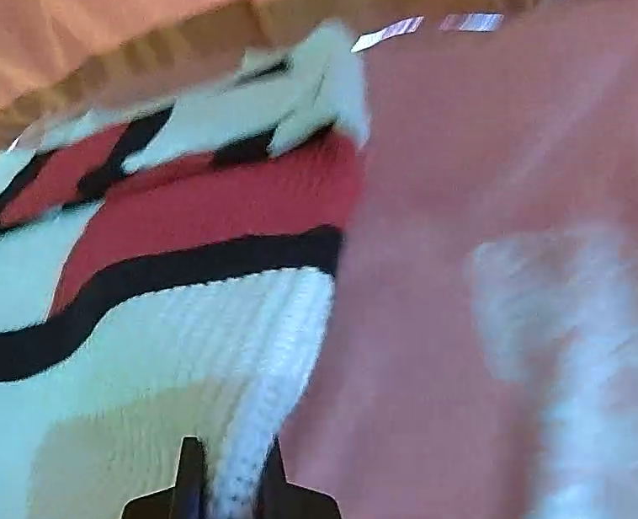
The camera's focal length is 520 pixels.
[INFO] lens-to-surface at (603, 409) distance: 168 mm.
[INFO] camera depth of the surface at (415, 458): 174 mm.
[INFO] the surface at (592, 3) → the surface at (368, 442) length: 498 mm.
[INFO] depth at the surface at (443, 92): 368 mm.
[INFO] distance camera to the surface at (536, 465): 158 mm.
